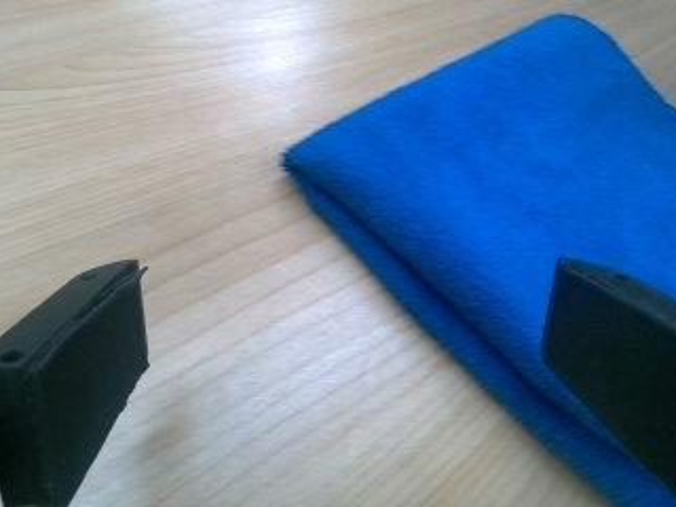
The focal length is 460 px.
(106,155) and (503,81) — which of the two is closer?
(106,155)

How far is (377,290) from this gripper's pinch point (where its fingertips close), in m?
0.038

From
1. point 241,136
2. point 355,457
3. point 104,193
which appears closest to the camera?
point 355,457

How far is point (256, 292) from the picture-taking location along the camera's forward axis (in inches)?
5.52

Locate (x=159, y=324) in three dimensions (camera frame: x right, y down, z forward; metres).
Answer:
(-0.052, 0.021, 0.129)

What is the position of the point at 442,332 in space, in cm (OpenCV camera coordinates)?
(3.1, 2.4, 14.0)

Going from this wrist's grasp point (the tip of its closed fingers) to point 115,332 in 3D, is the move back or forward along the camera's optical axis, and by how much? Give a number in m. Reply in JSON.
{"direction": "back", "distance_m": 0.038}

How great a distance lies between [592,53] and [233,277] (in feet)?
0.571

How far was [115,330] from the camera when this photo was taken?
0.250 ft

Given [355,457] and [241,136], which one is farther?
[241,136]

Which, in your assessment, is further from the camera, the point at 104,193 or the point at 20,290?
the point at 104,193

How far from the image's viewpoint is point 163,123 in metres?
0.171

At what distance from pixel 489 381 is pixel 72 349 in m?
0.112

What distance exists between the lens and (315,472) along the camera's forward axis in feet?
0.383

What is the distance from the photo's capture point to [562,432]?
13.1 cm

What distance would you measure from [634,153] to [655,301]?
0.436ft

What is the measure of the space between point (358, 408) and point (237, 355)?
0.037m

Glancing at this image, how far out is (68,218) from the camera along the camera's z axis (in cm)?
14.1

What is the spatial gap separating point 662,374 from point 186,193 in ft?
0.446

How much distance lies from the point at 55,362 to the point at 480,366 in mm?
113

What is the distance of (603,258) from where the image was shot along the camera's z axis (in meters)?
0.151

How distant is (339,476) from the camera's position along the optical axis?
0.117 m

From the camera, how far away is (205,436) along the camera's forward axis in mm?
116

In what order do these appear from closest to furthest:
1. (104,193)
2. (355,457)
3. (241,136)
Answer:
(355,457), (104,193), (241,136)

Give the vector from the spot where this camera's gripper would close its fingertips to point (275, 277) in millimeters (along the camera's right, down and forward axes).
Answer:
(-19, 0, 31)

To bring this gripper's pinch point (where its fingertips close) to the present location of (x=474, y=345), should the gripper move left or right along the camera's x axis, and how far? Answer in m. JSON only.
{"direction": "right", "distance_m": 0.041}

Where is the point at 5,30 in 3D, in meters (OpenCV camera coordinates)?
(-0.144, -0.096, 0.184)
